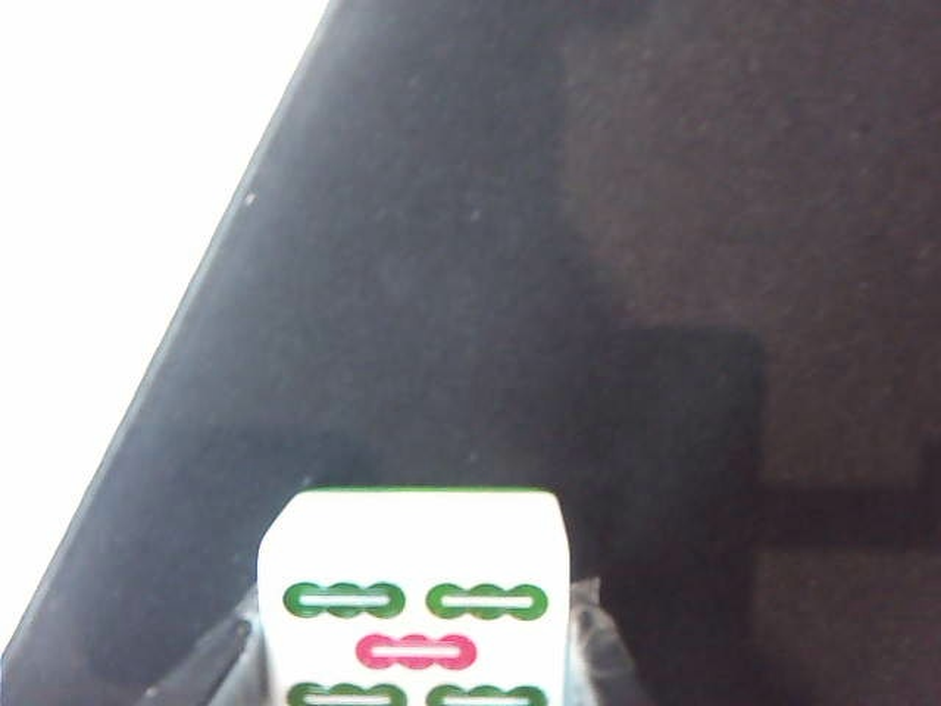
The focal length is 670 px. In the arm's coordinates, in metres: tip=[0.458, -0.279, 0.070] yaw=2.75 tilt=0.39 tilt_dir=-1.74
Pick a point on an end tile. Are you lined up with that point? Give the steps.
End tile: at (415, 617)
Spot straight below the gripper: (417, 622)
Error right in the picture ≈ 0.000 m
Error up in the picture ≈ 0.002 m
Picture right, in the arm's axes = (cos(yaw), sin(yaw)) = (cos(2.75), sin(2.75)) = (-0.924, 0.382)
Picture up, in the arm's axes = (-sin(yaw), cos(yaw)) = (-0.382, -0.924)
Move = error right × picture right + error up × picture up = 0.000 × (-0.924, 0.382) + 0.002 × (-0.382, -0.924) = (-0.001, -0.002) m
Goal = tip + move = (0.458, -0.279) + (-0.001, -0.002) = (0.457, -0.281) m
Distance to move = √((-0.001)² + (-0.002)²) = 0.002 m
Lined up (within 0.02 m)? 0.002 < 0.02, so yes
